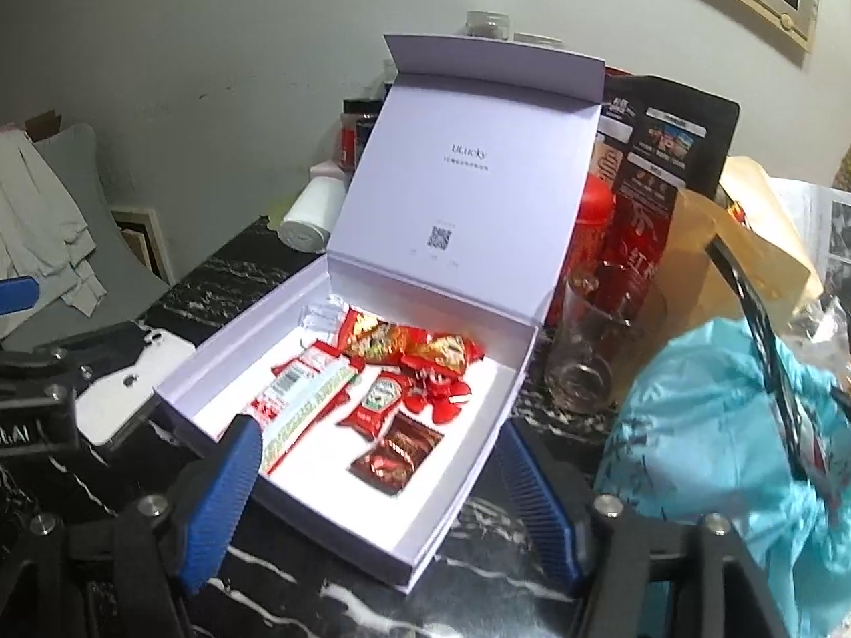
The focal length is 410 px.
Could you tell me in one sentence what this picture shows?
A robot gripper with blue-padded fingers faces an open pale lilac box holding small wrapped packets on a black marbled table, with a drinking glass, bags and other clutter around it.
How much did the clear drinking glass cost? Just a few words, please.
Can't tell from the photo.
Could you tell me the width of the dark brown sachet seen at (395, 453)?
1.4 in
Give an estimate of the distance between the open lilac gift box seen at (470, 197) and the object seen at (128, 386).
14.6 in
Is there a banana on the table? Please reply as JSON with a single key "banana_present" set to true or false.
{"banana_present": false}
